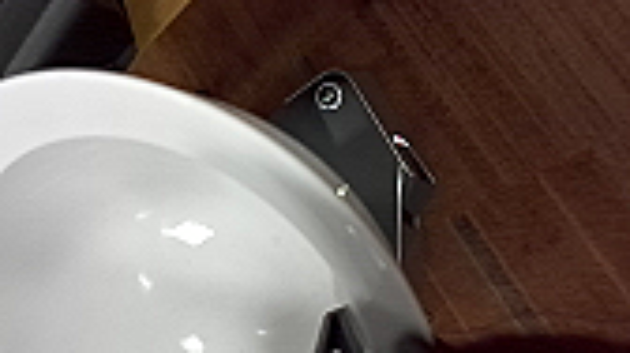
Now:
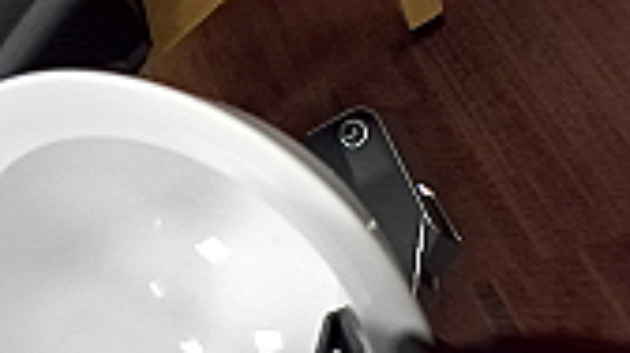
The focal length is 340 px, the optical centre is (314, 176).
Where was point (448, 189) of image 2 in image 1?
[420, 136]
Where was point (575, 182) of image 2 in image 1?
[532, 115]
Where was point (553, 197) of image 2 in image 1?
[513, 131]
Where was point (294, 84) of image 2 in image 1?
[263, 51]
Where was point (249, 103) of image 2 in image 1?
[221, 75]
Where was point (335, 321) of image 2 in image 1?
on the gripper
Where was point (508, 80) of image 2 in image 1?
[466, 26]
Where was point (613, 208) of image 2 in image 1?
[565, 134]
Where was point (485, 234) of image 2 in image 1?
[457, 172]
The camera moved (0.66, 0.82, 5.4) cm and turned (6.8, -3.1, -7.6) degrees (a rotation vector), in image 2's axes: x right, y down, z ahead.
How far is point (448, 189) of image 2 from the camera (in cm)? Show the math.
In image 1: (420, 136)
Lens distortion: small
Corrected for the turn = (420, 136) rotated by (-6.8, 3.1, 7.6) degrees = (442, 192)
Shift in x = 442 - 448 = -6 px, too small to triangulate
Depth ≈ 83.2 cm
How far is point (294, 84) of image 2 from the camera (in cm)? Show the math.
In image 1: (263, 51)
Lens distortion: small
Corrected for the turn = (263, 51) rotated by (-6.8, 3.1, 7.6) degrees = (297, 91)
Shift in y = 91 - 84 = 7 px, too small to triangulate
Depth ≈ 103.4 cm
